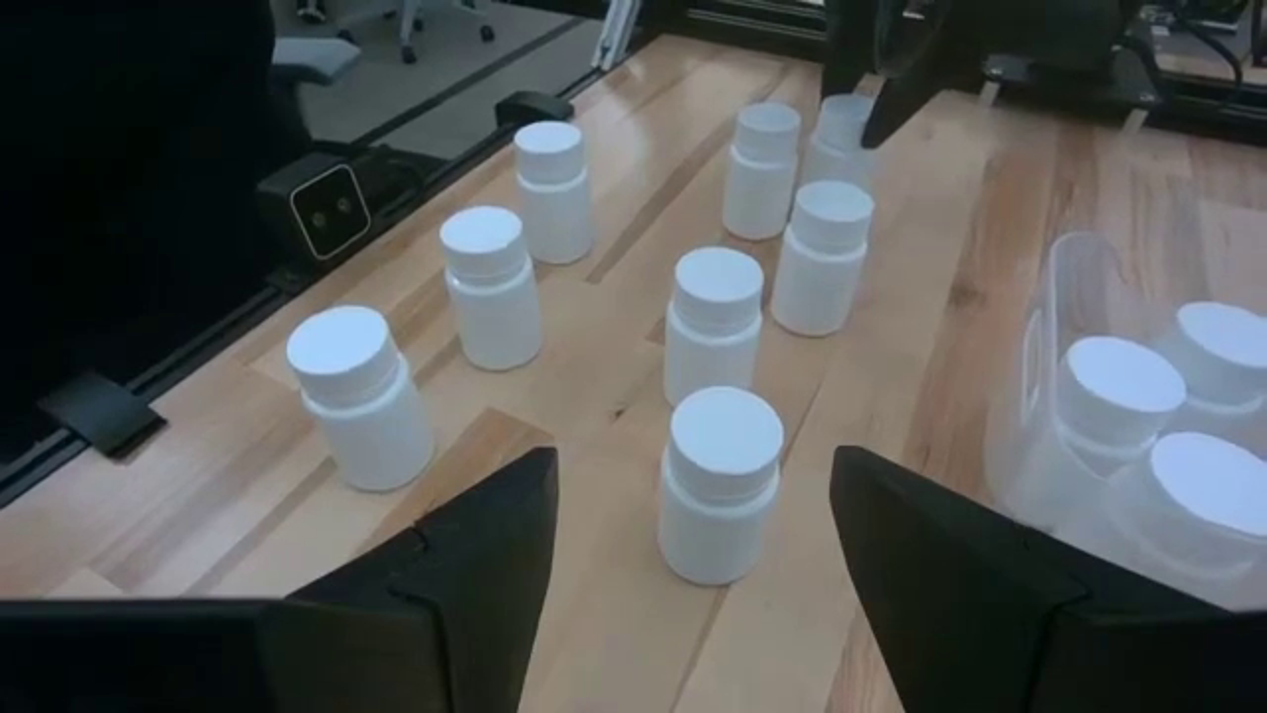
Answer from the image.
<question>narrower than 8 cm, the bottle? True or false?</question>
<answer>True</answer>
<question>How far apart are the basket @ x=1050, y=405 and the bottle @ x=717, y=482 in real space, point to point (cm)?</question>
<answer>The bottle lies at a distance from the basket of about 12.1 cm.</answer>
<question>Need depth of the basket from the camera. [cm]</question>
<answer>The basket appears at a camera distance of 21.8 cm.</answer>
